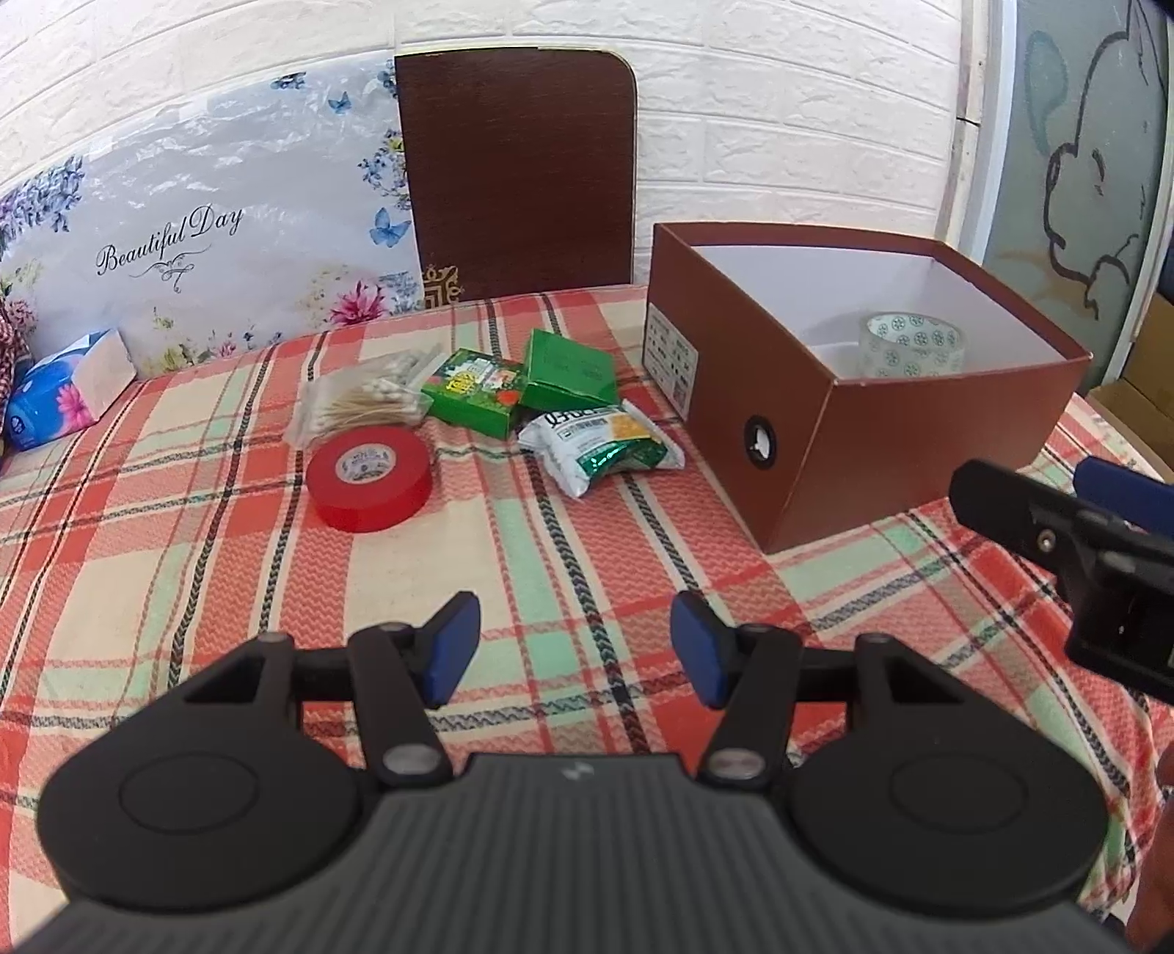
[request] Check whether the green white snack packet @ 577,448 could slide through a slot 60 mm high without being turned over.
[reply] Yes
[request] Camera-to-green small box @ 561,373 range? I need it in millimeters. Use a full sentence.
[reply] Seen from the camera, the green small box @ 561,373 lies at a depth of 332 mm.
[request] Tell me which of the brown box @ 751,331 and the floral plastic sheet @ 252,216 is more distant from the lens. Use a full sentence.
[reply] Looking at the brown box @ 751,331 and the floral plastic sheet @ 252,216, the one further back is the floral plastic sheet.
